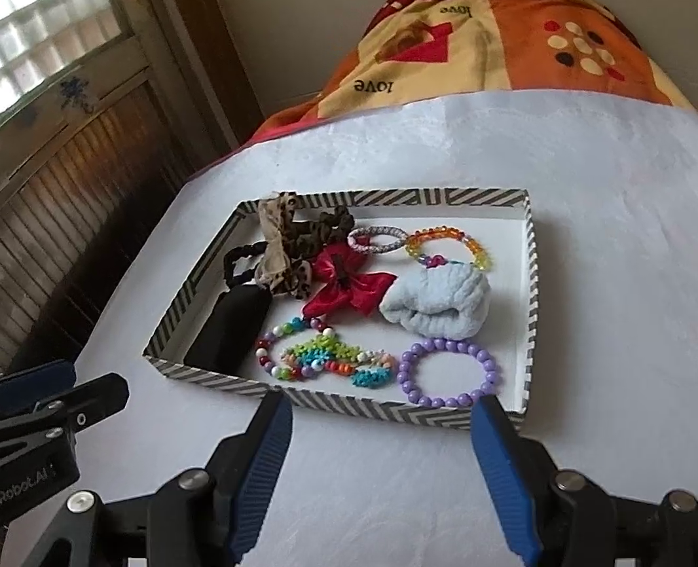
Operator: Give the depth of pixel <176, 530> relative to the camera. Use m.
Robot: 0.061 m
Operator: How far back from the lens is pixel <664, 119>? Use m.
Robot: 0.353 m
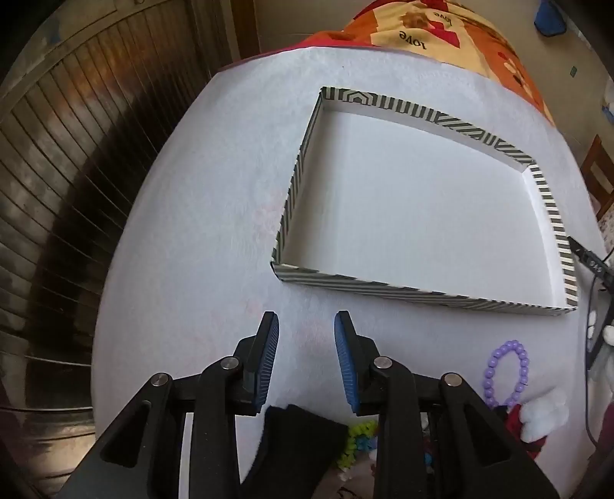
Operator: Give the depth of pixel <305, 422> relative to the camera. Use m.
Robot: 0.121 m
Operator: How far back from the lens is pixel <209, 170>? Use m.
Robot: 0.215 m
